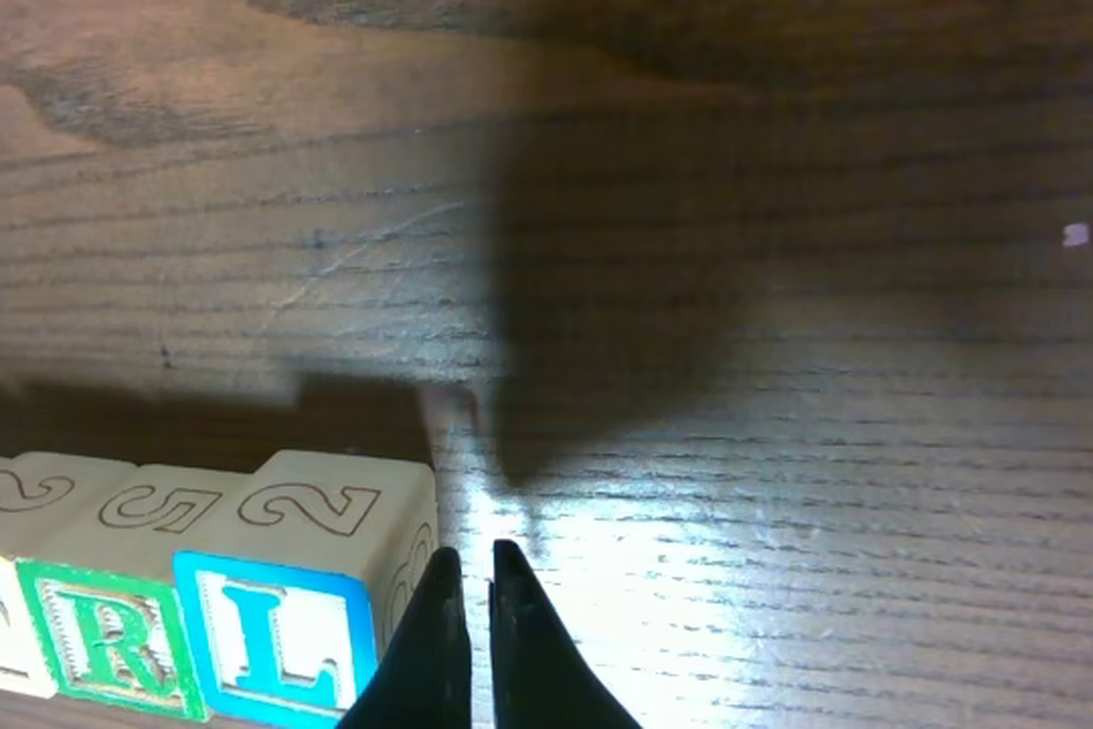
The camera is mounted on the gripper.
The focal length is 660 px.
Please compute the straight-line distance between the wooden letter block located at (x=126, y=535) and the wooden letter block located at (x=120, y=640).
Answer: 1.6 cm.
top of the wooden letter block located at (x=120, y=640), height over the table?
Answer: 3.0 cm.
